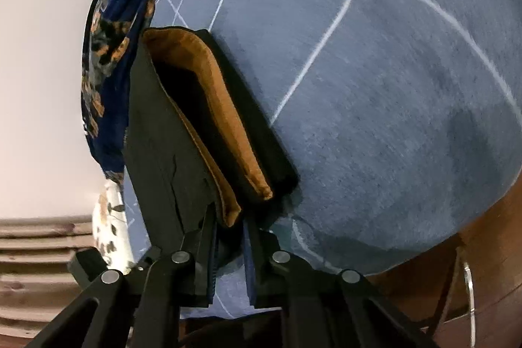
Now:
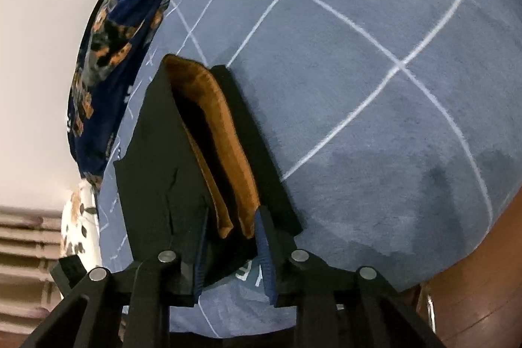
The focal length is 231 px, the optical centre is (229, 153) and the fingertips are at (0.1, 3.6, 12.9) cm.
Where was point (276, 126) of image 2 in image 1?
[256, 72]
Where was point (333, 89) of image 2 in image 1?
[302, 16]
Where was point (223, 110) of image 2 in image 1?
[212, 65]
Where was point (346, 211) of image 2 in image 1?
[339, 146]
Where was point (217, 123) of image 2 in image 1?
[208, 81]
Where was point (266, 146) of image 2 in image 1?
[251, 95]
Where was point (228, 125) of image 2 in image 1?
[218, 80]
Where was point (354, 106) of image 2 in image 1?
[326, 26]
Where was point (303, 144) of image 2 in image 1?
[283, 82]
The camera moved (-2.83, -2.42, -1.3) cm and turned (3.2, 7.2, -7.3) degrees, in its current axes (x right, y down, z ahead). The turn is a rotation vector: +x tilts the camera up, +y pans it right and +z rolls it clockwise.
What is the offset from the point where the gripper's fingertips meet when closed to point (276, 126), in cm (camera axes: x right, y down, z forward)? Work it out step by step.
In image 1: (256, 72)
Lens distortion: small
Without the rotation = (256, 72) rotated by (-3.2, -7.2, 7.3) degrees = (236, 89)
Shift in x = 236 - 276 = -40 px
Pixels from centre = 236 - 229 = 7 px
Depth = (focal length * move right - pixels from centre * move ahead) / shift = (231 * (-2.83) - 7 * (-1.3)) / (-40) = (-653.73 - (-9.1)) / (-40) = -644.63 / (-40) = 16.1 cm
Right of the camera = (x - centre x) * depth / focal length = (276 - 229) * 16.1 / 231 = 3.3 cm
Down from the camera = (y - centre y) * depth / focal length = (126 - 153) * 16.1 / 231 = -1.9 cm
Offset = (right, down, depth) - fingertips = (3.3, -1.9, 16.1) - (0.1, 3.6, 12.9) = (3.2, -5.5, 3.2) cm
If I closed now, would that point be between the fingertips? no
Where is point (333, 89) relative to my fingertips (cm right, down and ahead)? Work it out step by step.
In image 1: (302, 16)
Lens distortion: significant, but it mostly cancels in the depth
Without the rotation = (302, 16) rotated by (-3.2, -7.2, 7.3) degrees = (284, 45)
Shift in x = 284 - 333 = -49 px
Pixels from centre = 284 - 229 = 55 px
Depth = (focal length * move right - pixels from centre * move ahead) / shift = (231 * (-2.83) - 55 * (-1.3)) / (-49) = (-653.73 - (-71.5)) / (-49) = -582.23 / (-49) = 11.9 cm
Right of the camera: about 6.0 cm
Down from the camera: about -3.6 cm
Offset = (right, down, depth) - fingertips = (6.0, -3.6, 11.9) - (0.1, 3.6, 12.9) = (5.9, -7.2, -1.0) cm
If I closed now, would that point be between the fingertips? no
